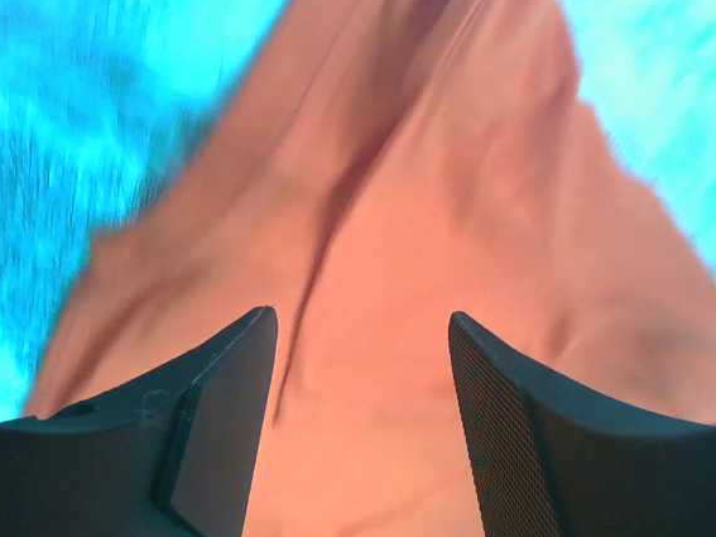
Quick one: the surface at (408,345) nearer the lens than the surface at (340,182)?
no
Which object lies further away from the lens, the surface at (581,341) or the surface at (685,61)? Answer in a sentence.
In terms of distance to the camera, between the surface at (581,341) and the surface at (685,61) the larger belongs to the surface at (581,341).
Let me know the depth of the surface at (524,134). No need to be exact. Tell me briefly.
The scene depth at the surface at (524,134) is 233 mm.
depth from camera for the surface at (606,27)
No need to be exact. Answer in a sentence.
From the viewpoint of this photo, the surface at (606,27) is 222 mm away.
Estimate how far the surface at (581,341) lies from the surface at (685,61) in the physical scene. No need to be exact. Answer in a sentence.
From the surface at (685,61) to the surface at (581,341) it is 167 mm.
Compute the depth of the surface at (609,310) in camera coordinates. No need to be exact. Answer in a sentence.
The picture puts the surface at (609,310) at a depth of 307 mm.
